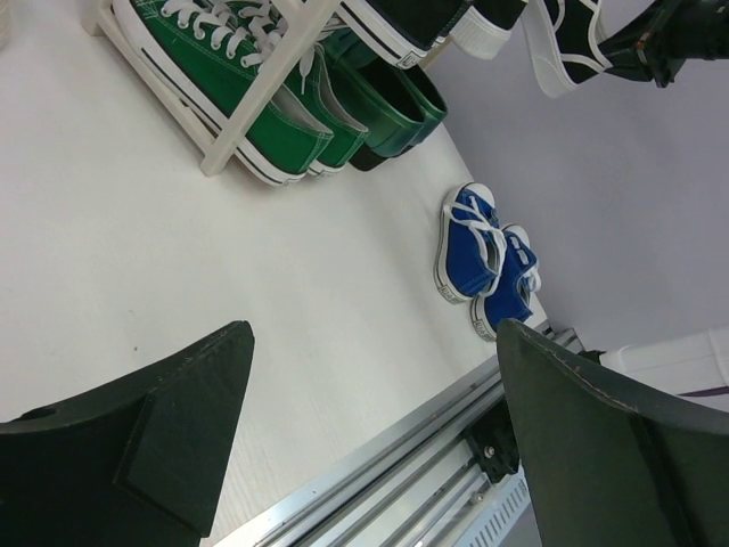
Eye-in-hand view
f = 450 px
The black sneaker near (401, 29) is positioned to the gripper's right.
The approach depth from the fingertips to the black sneaker near (401, 29) is about 285 mm.
